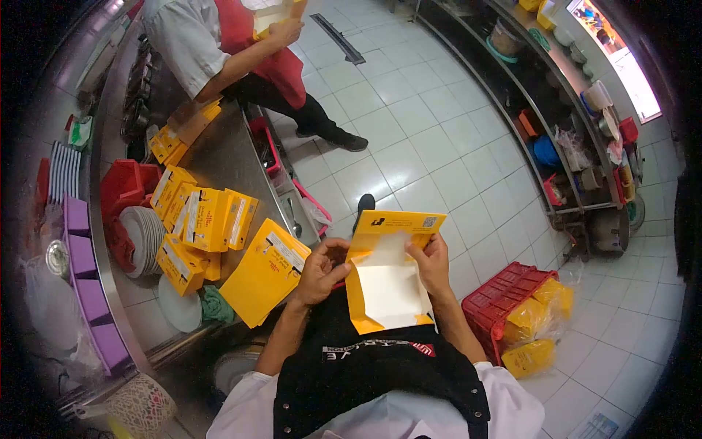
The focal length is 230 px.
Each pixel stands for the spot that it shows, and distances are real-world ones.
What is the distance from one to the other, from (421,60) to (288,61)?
136.9 cm

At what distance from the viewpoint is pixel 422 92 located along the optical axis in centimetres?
149.3

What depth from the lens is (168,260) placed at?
18.47 inches

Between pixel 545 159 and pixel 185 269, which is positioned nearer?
pixel 185 269

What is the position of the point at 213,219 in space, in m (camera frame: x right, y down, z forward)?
(-0.336, -0.011, 0.479)

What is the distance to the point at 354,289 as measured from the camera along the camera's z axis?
37.2 cm

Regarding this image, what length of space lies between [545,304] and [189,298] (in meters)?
1.612

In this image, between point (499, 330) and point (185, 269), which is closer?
point (185, 269)

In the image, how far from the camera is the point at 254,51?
0.419 metres

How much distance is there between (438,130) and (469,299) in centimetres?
123.8

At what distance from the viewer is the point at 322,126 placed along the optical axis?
1.454 m

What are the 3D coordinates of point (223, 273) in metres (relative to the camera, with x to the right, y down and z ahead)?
(-0.403, 0.157, 0.620)

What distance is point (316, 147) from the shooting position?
1.492 metres

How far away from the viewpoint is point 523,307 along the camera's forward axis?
88.5 centimetres

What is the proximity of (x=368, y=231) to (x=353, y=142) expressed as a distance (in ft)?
4.095

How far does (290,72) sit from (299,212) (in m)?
0.618

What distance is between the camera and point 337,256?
436 millimetres

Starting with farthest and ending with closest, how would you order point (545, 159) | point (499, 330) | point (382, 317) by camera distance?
point (545, 159), point (499, 330), point (382, 317)

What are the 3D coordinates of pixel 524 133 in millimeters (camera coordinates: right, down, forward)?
(1420, -741, 1308)

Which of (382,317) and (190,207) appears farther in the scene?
(190,207)

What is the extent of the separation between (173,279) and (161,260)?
0.244ft

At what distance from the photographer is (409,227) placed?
36.1 centimetres

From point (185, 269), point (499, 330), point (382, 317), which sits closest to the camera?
point (382, 317)
